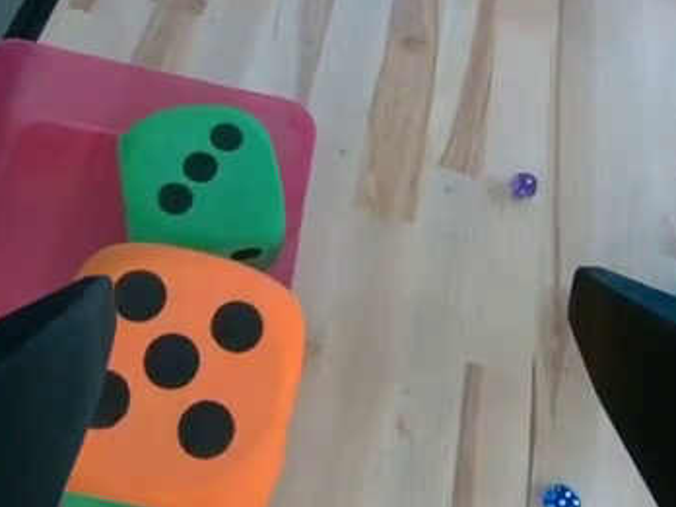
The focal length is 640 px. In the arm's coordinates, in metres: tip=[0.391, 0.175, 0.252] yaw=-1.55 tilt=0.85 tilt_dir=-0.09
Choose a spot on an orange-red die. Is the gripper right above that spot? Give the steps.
Orange-red die: pixel (173, 379)
Where the gripper would land: (290, 409)
Offset right in the image ≈ -0.037 m
Offset up in the image ≈ 0.008 m
Image right, in the arm's axes = (cos(yaw), sin(yaw)) = (cos(-1.55), sin(-1.55)) = (0.021, -1.000)
Image up, in the arm's axes = (-sin(yaw), cos(yaw)) = (1.000, 0.021)
Move = offset right × image right + offset up × image up = -0.037 × (0.021, -1.000) + 0.008 × (1.000, 0.021) = (0.007, 0.037) m
Target = tip + move = (0.391, 0.175) + (0.007, 0.037) = (0.398, 0.212) m
Distance to move = √(0.007² + 0.037²) = 0.038 m
Lined up (within 0.02 m)? 0.038 ≥ 0.02, so no
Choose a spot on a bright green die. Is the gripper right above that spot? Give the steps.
Bright green die: pixel (199, 187)
Where the gripper would land: (290, 409)
Offset right in the image ≈ -0.038 m
Offset up in the image ≈ 0.115 m
Image right, in the arm's axes = (cos(yaw), sin(yaw)) = (cos(-1.55), sin(-1.55)) = (0.021, -1.000)
Image up, in the arm's axes = (-sin(yaw), cos(yaw)) = (1.000, 0.021)
Move = offset right × image right + offset up × image up = -0.038 × (0.021, -1.000) + 0.115 × (1.000, 0.021) = (0.114, 0.040) m
Target = tip + move = (0.391, 0.175) + (0.114, 0.040) = (0.505, 0.215) m
Distance to move = √(0.114² + 0.040²) = 0.121 m
Lined up (within 0.02 m)? 0.121 ≥ 0.02, so no
